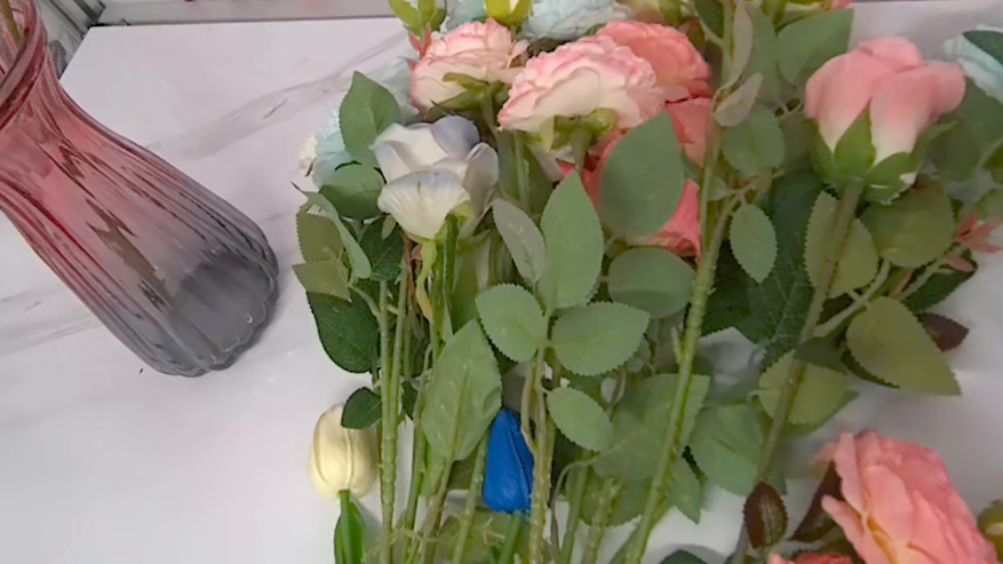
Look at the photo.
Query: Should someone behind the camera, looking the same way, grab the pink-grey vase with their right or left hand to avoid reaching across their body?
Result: left
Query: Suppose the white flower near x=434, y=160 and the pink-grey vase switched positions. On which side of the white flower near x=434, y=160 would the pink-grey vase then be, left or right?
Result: right
